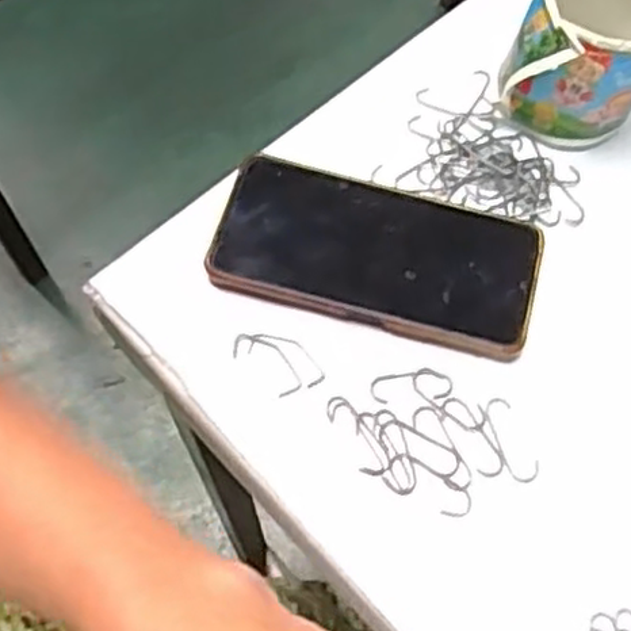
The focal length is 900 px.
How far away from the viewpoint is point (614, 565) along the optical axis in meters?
0.420

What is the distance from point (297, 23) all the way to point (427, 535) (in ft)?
4.769

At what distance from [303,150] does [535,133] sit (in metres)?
0.136

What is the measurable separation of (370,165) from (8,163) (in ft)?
4.107

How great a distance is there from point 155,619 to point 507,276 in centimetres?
26.1

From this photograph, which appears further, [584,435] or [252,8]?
[252,8]

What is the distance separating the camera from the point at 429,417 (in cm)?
44.9

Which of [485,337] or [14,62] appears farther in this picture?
[14,62]

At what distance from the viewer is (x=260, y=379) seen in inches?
18.05

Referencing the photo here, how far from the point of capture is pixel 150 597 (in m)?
0.296

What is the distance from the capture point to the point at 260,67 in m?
1.698

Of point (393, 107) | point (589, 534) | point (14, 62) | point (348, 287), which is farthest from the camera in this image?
point (14, 62)

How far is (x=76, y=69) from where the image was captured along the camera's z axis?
64.46 inches

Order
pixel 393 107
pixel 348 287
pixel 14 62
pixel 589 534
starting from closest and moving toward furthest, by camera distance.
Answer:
pixel 589 534
pixel 348 287
pixel 393 107
pixel 14 62

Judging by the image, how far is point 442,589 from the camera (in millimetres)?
420

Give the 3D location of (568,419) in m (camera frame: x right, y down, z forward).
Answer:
(0.127, 0.052, 0.450)

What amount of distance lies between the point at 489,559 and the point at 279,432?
116 millimetres

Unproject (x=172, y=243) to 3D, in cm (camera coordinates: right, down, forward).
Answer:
(-7.6, -3.9, 48.9)

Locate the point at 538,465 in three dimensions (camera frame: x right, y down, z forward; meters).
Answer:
(0.109, 0.073, 0.438)

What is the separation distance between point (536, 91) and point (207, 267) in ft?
0.675

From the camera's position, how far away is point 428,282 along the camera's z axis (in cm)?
46.9

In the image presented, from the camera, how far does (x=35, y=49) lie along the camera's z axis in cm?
161.9

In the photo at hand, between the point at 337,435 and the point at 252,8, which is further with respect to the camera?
the point at 252,8
